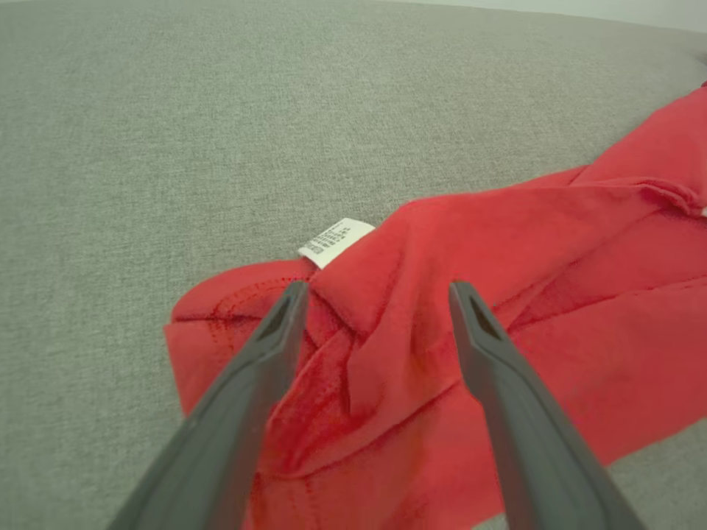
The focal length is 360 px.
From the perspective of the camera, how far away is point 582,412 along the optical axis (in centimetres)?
12.4

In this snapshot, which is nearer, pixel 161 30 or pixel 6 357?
pixel 6 357

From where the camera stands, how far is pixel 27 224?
15.1cm

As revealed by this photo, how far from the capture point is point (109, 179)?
0.17m

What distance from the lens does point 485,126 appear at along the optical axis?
20.4cm

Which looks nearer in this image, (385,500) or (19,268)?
(385,500)

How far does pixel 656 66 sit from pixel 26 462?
1.581ft

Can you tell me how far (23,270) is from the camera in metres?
0.14

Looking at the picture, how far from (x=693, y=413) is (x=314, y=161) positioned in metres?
0.20

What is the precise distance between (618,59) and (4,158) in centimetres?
43.7

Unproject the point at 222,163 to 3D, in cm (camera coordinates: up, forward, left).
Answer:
(4.9, 17.3, 6.3)

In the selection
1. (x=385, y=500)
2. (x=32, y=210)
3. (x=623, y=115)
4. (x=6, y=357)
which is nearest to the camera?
(x=385, y=500)

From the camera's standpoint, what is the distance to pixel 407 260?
0.396ft

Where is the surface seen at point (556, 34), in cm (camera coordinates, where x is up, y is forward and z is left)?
(21.5, 30.9, -18.8)

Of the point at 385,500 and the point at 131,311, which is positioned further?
the point at 131,311

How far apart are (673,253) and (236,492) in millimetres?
212

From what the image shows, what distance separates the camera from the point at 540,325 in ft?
0.45

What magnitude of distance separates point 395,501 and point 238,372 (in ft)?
0.22

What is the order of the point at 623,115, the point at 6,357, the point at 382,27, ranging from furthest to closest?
1. the point at 382,27
2. the point at 623,115
3. the point at 6,357

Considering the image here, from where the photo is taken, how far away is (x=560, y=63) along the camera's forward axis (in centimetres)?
26.4

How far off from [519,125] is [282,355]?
0.20 m

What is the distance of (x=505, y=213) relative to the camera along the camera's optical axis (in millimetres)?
137

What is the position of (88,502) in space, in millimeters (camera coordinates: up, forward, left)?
(-74, 112, 82)
